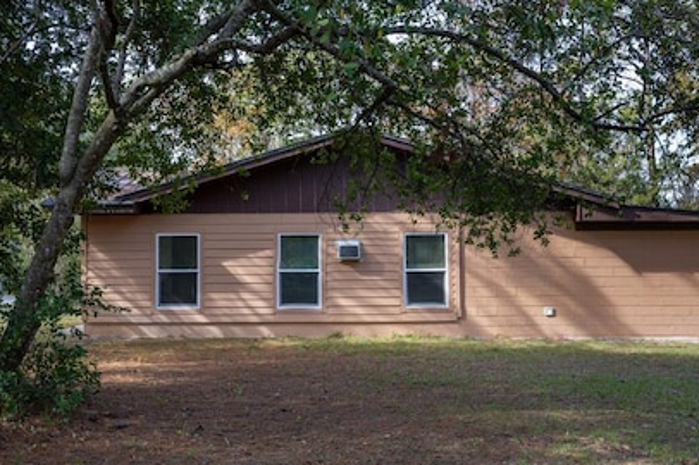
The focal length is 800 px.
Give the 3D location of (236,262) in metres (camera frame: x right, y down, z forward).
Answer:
(-1.98, 0.53, 14.02)

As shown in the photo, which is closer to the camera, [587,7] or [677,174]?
[587,7]

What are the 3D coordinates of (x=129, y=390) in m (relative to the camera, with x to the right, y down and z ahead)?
(-2.30, 1.65, 8.37)

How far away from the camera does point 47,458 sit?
5.26 metres

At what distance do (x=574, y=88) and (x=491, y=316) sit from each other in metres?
8.52

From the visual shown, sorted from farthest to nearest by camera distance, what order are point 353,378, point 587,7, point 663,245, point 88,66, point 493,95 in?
1. point 663,245
2. point 353,378
3. point 493,95
4. point 88,66
5. point 587,7

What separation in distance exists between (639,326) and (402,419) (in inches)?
334

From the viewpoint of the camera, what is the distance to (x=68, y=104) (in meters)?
7.68

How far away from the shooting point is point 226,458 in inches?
214

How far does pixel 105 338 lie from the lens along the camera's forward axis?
544 inches

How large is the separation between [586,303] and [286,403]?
7.88m

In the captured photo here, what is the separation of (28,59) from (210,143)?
250cm

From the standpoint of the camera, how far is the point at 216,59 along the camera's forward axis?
22.1 ft

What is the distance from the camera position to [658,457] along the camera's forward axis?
5.59 metres

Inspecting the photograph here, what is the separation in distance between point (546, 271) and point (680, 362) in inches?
134

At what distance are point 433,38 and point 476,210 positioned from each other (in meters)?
1.88

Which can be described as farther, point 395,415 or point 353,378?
point 353,378

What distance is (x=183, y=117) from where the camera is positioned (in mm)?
8595

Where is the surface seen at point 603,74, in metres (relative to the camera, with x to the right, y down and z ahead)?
(2.01, -1.25, 6.40)

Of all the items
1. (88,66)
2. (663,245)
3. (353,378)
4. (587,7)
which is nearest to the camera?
(587,7)

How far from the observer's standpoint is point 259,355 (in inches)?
458

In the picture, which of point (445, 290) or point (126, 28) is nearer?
point (126, 28)

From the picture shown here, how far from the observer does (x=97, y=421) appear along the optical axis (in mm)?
6499
